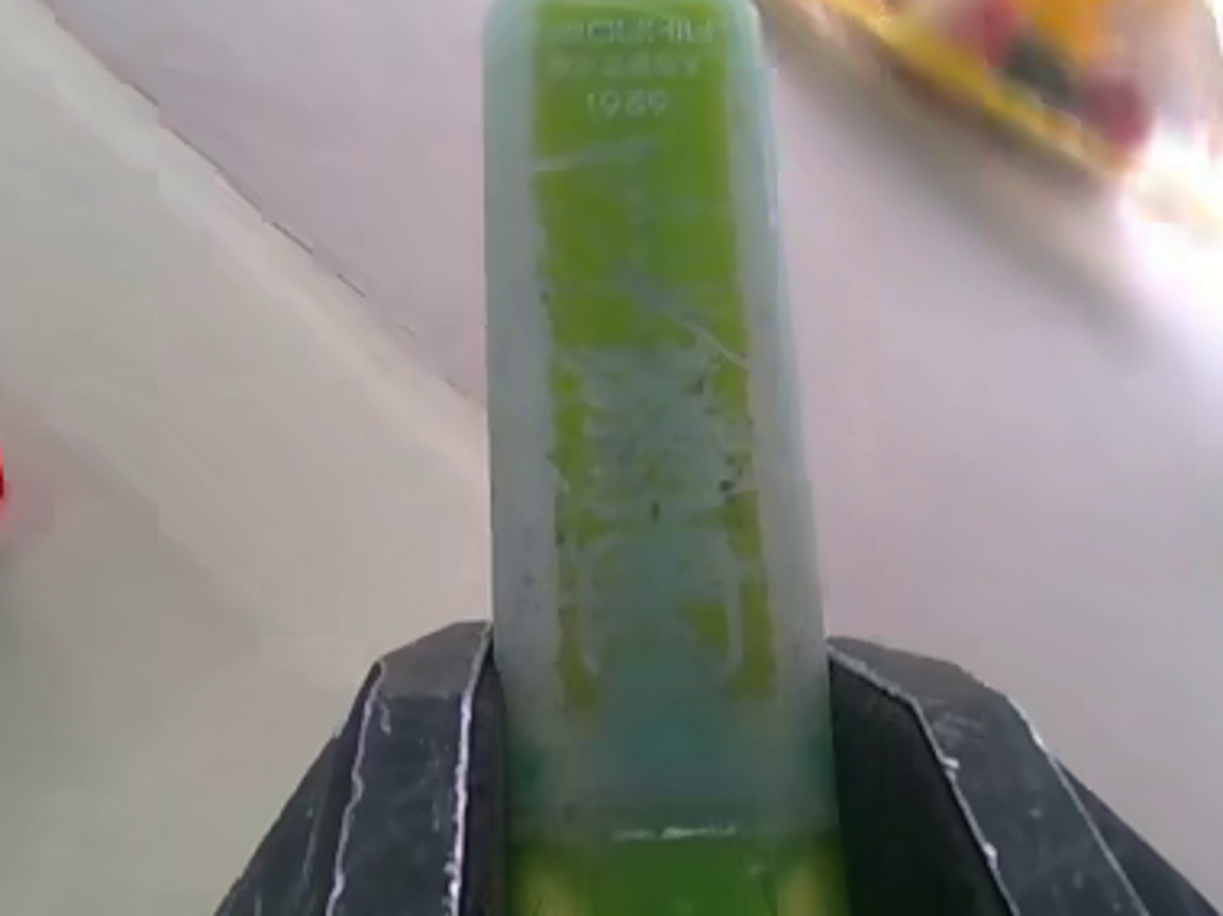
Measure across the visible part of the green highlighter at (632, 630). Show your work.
True span ≈ 2.3 cm
Opposite edges: (496, 633), (822, 626)
Apparent span = sqrt((822 - 496)^2 + (633 - 626)^2) = 326 px
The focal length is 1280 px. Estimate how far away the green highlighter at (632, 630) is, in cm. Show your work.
Depth = focal length * true span / apparent span = 1280 * 2.3 / 326 = 9.0 cm
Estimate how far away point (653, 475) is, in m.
0.090
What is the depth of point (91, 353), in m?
0.192
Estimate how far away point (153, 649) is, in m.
0.177
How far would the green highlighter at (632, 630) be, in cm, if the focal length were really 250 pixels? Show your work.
Depth = focal length * true span / apparent span = 250 * 2.3 / 326 = 1.8 cm
